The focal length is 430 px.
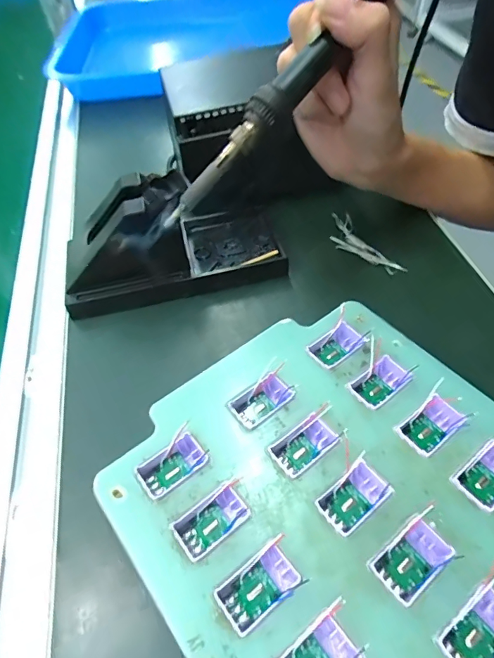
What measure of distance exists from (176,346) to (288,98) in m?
0.184

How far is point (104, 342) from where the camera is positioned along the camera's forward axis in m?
0.322

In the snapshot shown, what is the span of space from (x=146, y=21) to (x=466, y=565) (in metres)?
0.775

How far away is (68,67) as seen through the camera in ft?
1.963

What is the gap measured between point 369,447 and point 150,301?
18.0 centimetres

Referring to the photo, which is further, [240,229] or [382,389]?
[240,229]

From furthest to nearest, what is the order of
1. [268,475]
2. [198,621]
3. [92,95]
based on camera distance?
[92,95] > [268,475] > [198,621]

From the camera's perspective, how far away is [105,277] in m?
0.297

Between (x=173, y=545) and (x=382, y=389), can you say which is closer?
(x=173, y=545)

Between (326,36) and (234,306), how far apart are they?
173 mm

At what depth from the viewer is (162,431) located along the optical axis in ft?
0.718

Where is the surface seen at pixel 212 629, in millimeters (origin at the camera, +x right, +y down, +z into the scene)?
(-13, 114, 165)

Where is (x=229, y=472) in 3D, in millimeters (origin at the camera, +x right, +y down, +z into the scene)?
(-8, 68, 203)

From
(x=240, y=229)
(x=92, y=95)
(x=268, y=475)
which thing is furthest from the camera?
(x=92, y=95)

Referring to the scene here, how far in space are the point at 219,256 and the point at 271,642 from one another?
0.797 feet

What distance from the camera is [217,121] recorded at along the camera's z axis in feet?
1.031

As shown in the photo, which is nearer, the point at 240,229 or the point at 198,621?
the point at 198,621

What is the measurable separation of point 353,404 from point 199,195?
13.6cm

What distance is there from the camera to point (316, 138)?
294 millimetres

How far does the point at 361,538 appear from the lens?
0.599ft

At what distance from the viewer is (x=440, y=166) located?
31.9 cm

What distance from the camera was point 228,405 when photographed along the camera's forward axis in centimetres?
22.5

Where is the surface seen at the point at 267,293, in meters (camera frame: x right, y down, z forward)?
(0.015, -0.026, 0.320)
